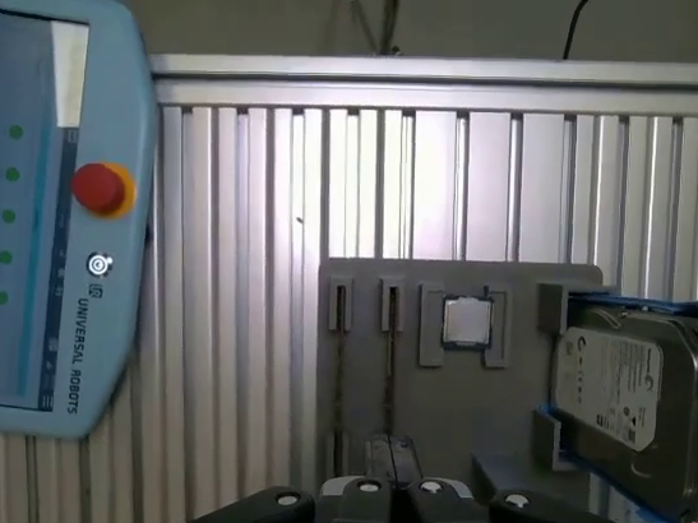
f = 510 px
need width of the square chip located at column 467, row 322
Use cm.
3.4 cm

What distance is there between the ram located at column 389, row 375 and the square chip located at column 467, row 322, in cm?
6.7 cm

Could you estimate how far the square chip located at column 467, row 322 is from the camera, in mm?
355 mm

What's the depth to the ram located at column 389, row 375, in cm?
36.5 cm

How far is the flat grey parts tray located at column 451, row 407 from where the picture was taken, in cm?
37.1 cm

